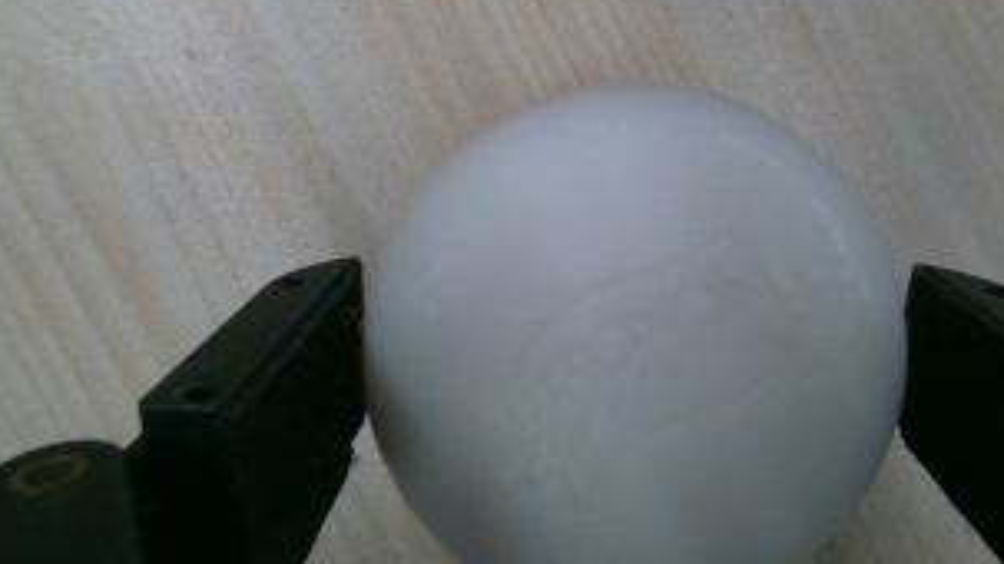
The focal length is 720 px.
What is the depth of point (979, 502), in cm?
7.6
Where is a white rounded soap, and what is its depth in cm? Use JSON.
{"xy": [634, 336], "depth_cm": 8.0}
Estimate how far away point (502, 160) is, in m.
0.081
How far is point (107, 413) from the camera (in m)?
0.116
